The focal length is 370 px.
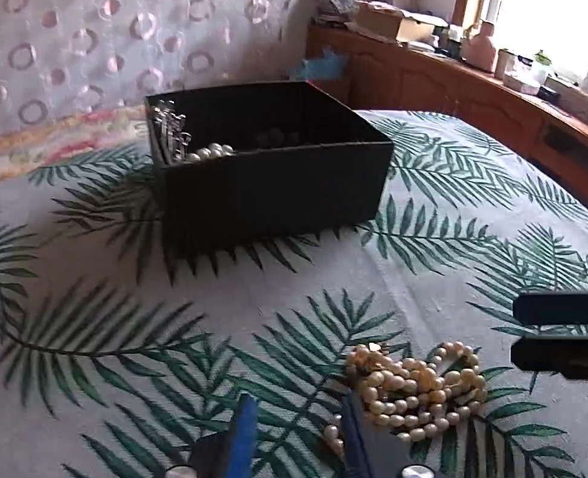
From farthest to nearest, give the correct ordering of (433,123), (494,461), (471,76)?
(471,76)
(433,123)
(494,461)

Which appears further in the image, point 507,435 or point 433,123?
point 433,123

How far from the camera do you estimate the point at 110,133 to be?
1.067 metres

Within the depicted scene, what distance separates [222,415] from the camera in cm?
13.0

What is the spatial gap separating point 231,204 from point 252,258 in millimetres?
33

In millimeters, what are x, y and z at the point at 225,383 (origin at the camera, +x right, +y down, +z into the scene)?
(-28, 58, 141)

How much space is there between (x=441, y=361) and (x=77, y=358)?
168 mm

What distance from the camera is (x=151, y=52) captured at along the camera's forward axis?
1728mm

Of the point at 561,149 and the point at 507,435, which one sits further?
the point at 561,149

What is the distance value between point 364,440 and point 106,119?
1365 millimetres

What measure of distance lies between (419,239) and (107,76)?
200.5cm

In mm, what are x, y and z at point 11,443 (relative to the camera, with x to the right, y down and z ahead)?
(-120, 77, 104)

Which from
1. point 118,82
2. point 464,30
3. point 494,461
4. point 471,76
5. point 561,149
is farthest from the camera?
point 118,82

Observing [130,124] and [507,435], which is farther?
[130,124]

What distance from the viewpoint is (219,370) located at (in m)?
0.145

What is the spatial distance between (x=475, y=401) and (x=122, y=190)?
0.840 ft

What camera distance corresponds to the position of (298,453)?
0.394 feet

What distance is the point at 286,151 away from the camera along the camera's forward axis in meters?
0.180

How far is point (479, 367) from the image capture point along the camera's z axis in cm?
15.6

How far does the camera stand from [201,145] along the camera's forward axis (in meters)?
0.273

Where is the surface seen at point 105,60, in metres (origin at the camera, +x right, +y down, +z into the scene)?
(-0.962, -0.980, 1.622)

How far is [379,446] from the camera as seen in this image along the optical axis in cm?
8.2

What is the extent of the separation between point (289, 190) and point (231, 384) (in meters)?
0.103
